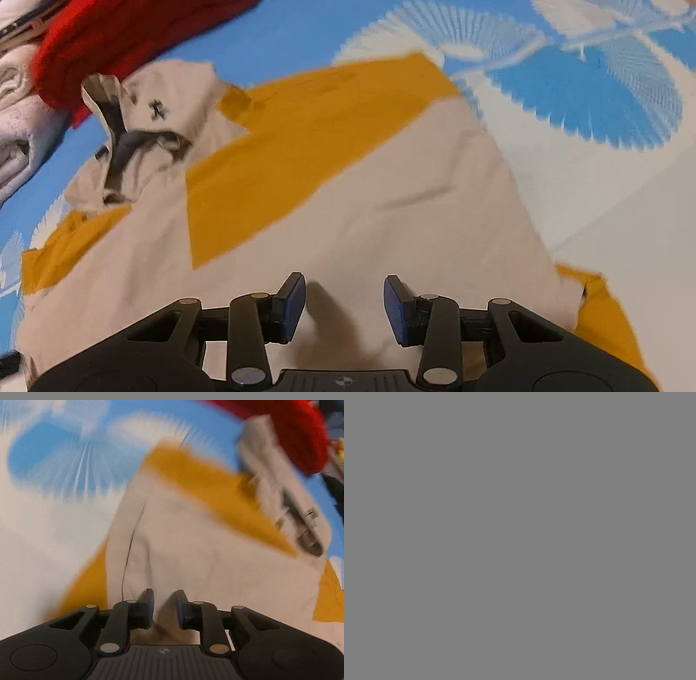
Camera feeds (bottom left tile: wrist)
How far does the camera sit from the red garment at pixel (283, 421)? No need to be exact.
43 cm

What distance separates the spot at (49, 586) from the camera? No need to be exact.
16 cm

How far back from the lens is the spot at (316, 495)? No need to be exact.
53 cm

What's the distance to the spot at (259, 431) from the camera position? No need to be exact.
35 cm

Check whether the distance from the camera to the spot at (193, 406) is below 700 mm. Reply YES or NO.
YES

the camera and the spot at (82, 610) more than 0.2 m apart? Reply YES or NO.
NO

